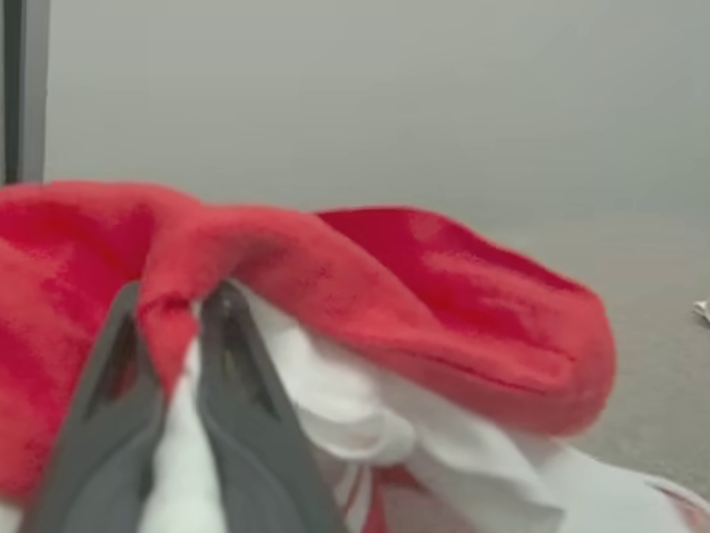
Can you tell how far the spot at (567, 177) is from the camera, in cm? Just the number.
96.3
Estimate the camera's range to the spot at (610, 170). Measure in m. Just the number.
0.997
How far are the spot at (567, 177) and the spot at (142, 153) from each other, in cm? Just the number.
53.9
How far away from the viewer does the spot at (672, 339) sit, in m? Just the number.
0.417
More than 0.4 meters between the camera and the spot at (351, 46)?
Yes.
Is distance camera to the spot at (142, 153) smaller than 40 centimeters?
No.
